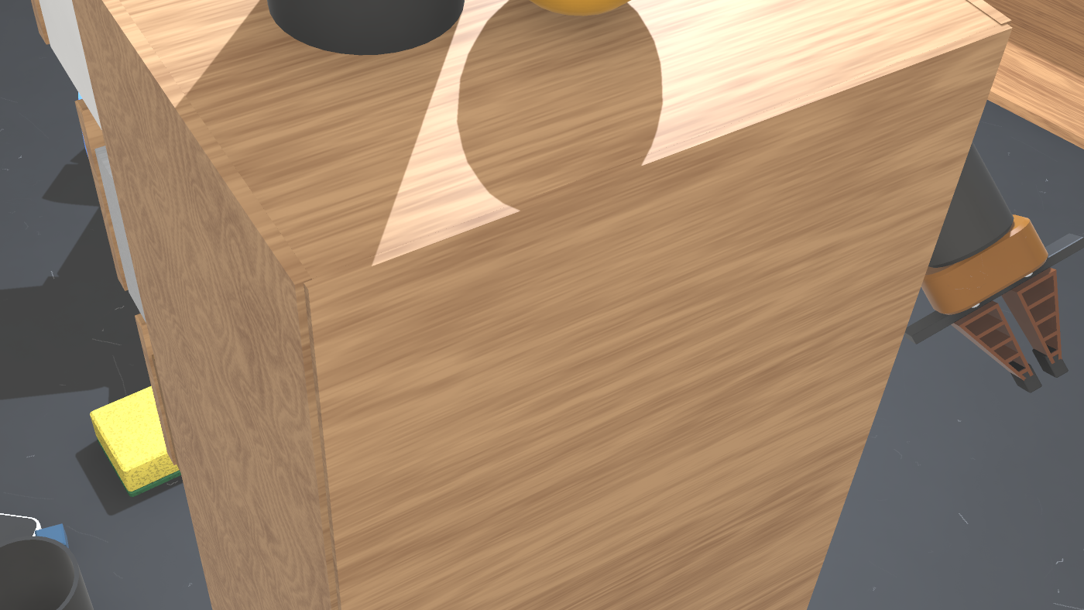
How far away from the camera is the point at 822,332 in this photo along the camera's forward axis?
615mm

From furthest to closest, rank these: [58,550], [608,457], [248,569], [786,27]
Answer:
[58,550] > [248,569] > [608,457] > [786,27]

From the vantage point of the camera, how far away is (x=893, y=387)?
1.168 meters

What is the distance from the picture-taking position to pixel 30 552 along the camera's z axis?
92.4 cm

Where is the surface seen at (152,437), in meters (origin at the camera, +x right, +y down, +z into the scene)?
(-0.300, 0.102, 1.046)

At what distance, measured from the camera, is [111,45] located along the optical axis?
0.532m

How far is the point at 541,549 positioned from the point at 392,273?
21.5 centimetres

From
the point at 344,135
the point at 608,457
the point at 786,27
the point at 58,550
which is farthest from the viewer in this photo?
the point at 58,550

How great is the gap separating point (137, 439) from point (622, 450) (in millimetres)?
576

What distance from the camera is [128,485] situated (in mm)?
1038

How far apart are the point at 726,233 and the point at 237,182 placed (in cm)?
18.6

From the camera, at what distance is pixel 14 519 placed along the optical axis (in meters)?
1.020

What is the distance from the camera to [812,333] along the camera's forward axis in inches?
24.03

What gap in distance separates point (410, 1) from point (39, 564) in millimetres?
608

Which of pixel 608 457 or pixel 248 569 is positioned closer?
pixel 608 457

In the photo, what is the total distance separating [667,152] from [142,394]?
715mm

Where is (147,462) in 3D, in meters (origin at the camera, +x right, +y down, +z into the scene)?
(-0.300, 0.120, 1.033)

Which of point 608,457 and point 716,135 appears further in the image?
point 608,457

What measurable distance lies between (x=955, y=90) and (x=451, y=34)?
0.203 metres

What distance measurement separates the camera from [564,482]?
577 millimetres

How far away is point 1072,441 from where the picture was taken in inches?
44.73

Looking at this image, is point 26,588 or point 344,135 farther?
point 26,588

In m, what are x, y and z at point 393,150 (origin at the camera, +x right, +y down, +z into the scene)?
(-0.051, -0.053, 0.464)
